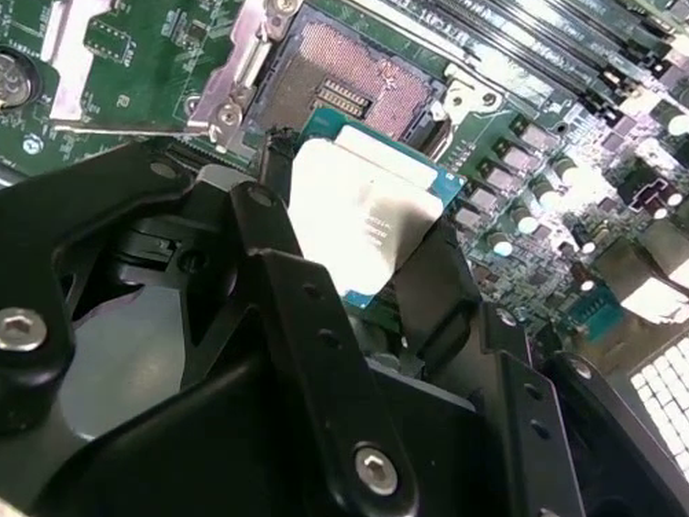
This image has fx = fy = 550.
- sensor-to-cpu cover seen at (129, 36) distance: 19 centimeters.
- the point at (112, 255) depth from viewpoint: 10 centimeters.
- the point at (323, 393) depth estimate: 7 centimeters.
